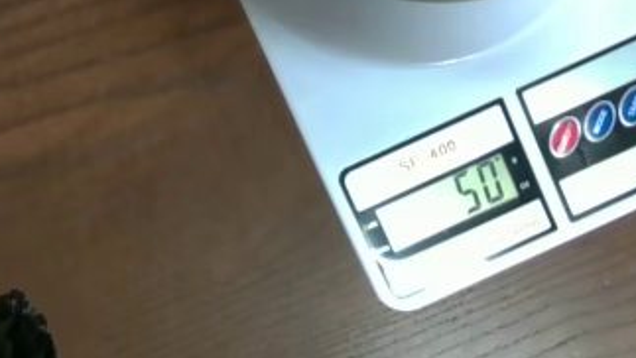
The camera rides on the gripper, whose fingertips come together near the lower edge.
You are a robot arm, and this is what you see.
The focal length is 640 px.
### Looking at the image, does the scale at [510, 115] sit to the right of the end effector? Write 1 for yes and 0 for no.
1

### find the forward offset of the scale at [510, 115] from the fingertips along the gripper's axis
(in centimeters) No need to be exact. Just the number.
14

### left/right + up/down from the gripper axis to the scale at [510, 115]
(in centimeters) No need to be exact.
6 to the right, 3 down

